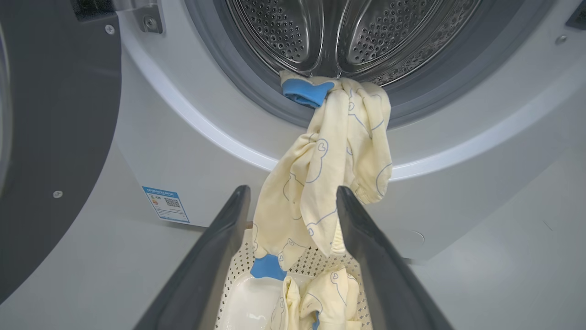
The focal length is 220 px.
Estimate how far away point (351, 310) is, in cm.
36.0
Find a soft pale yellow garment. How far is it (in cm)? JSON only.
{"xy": [339, 156], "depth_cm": 24.2}
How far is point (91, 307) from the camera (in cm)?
35.5
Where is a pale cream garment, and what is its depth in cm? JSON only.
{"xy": [330, 292], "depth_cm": 34.7}
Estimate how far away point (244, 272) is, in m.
0.401
